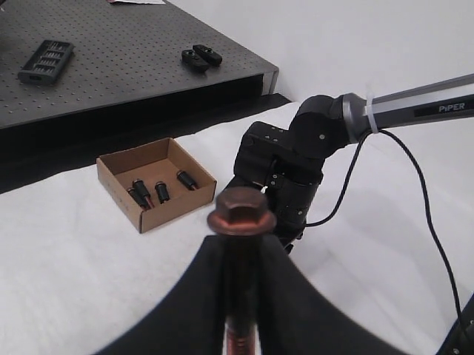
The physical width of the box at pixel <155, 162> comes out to 0.158m.
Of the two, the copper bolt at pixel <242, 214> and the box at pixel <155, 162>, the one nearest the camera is the copper bolt.
